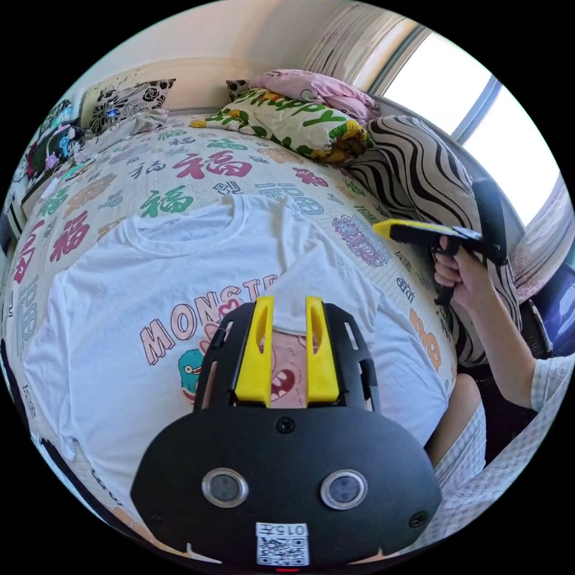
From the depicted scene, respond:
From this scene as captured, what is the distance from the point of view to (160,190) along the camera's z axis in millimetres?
227

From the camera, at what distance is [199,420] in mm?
44

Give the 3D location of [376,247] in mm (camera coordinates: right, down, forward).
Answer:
(205, -111, 366)

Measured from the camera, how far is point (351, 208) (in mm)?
425

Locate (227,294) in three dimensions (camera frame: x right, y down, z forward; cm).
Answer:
(-7.4, 0.1, 18.6)

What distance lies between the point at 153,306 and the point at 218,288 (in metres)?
0.08

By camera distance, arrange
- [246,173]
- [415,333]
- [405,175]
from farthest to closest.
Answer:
[405,175] → [246,173] → [415,333]

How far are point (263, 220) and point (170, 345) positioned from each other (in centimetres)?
22.7

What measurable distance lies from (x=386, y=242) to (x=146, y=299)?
53.2 centimetres

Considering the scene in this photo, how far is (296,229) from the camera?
280 millimetres

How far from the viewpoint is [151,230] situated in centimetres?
18.6

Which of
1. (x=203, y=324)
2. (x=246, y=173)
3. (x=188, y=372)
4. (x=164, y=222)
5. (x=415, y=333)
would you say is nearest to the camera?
(x=188, y=372)

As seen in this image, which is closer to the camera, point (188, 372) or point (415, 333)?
point (188, 372)

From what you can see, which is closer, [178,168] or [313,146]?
[178,168]

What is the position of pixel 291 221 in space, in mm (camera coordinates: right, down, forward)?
(0, -128, 286)

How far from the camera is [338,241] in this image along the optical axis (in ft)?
1.02

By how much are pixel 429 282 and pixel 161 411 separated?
0.65m

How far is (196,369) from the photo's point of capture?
0.14m

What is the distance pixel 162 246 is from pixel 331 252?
0.865ft

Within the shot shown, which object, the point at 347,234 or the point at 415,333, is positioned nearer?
the point at 415,333

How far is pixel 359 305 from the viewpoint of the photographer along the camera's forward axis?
249mm

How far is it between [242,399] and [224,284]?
0.502 ft

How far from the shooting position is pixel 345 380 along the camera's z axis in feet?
0.21
